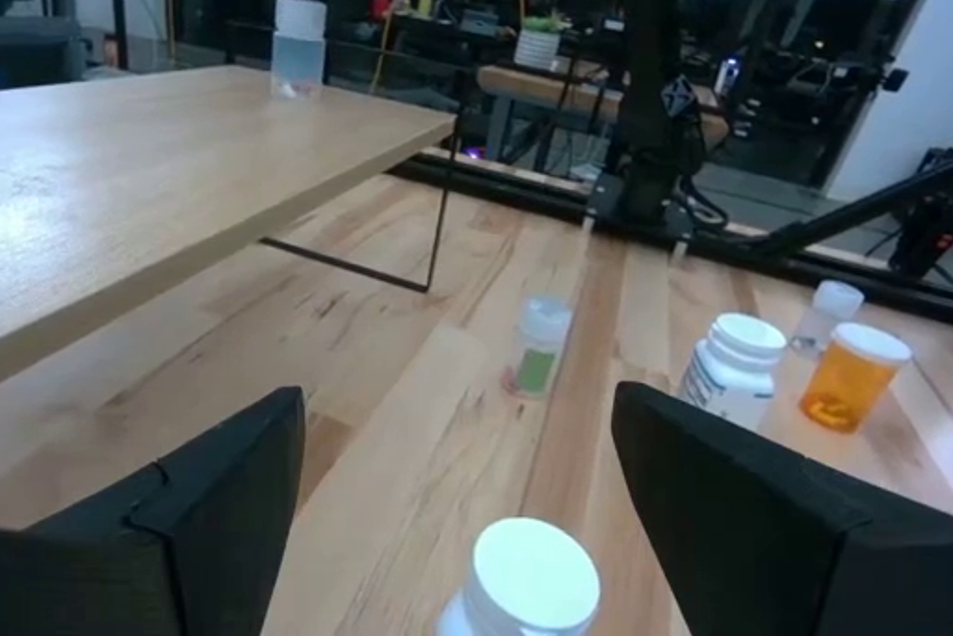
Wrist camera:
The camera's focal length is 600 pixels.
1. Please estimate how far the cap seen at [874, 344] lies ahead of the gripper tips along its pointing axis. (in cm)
About 27.4 cm.
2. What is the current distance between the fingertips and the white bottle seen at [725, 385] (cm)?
About 29.6 cm.
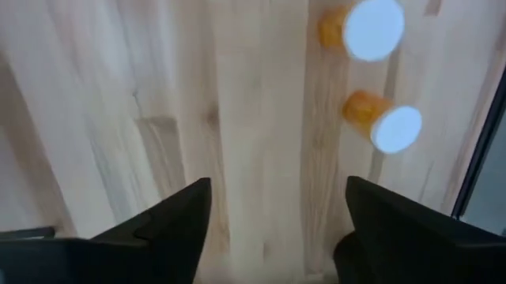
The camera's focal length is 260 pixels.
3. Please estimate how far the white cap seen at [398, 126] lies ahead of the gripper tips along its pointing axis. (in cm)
About 11.3 cm.
